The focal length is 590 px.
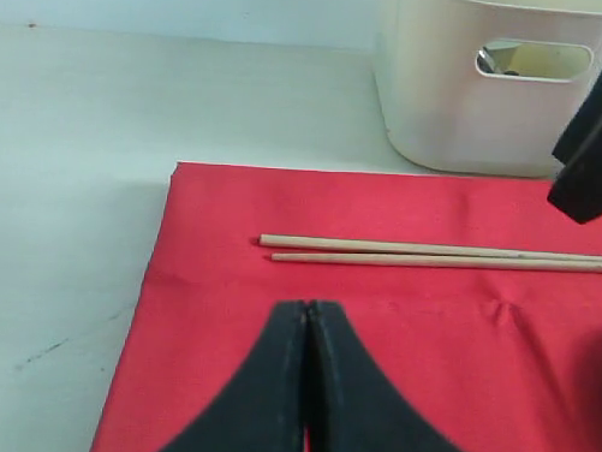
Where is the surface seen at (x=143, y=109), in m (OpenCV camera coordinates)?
(-0.139, -0.102, 0.518)

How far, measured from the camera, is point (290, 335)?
100 millimetres

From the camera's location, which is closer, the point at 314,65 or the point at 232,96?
the point at 232,96

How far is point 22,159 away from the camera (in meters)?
0.448

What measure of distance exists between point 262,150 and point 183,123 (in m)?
0.079

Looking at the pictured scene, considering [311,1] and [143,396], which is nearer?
[143,396]

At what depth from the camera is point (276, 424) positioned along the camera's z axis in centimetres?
7.6

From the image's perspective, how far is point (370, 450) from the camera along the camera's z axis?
70 millimetres

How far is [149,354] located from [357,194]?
7.04 inches

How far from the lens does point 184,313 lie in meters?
0.326

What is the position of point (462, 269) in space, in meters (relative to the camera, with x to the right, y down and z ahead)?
(0.103, 0.028, 0.380)

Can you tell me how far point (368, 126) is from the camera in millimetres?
527

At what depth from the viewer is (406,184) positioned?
0.421m

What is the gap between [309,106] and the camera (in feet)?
1.798

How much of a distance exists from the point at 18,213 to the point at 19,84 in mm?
190

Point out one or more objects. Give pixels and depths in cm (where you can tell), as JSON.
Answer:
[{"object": "cream bin", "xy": [488, 58]}, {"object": "chopsticks", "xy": [440, 253], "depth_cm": 38.4}]

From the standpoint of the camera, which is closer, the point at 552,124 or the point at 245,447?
the point at 245,447

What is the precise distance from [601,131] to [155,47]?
19.71 inches
